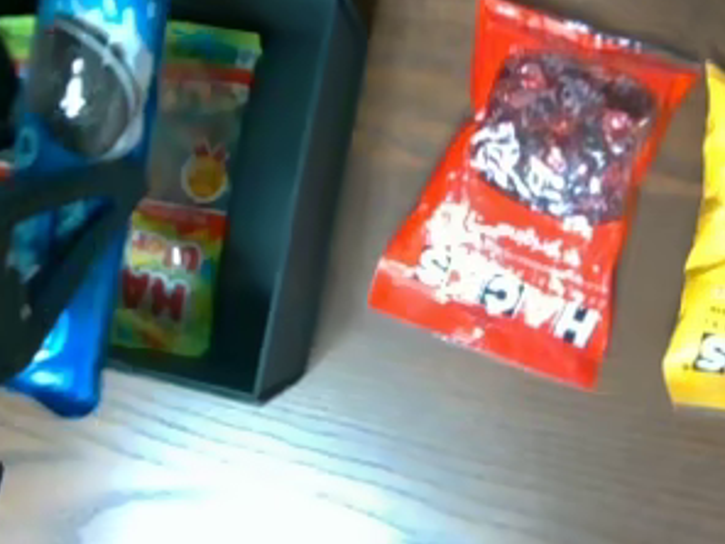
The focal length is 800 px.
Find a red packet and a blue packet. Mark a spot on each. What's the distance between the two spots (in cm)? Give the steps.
Red packet: at (500, 258), depth ≈ 37.7 cm
Blue packet: at (86, 109), depth ≈ 27.0 cm
Offset across the image ≈ 17.2 cm
Depth offset = 37.7 - 27.0 = 10.7 cm
Straight-line distance = √(offset across the image² + depth offset²) = √(17.2² + 10.7²) = 20.3 cm
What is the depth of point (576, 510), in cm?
37.9
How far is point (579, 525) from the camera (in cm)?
37.8
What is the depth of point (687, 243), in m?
0.386
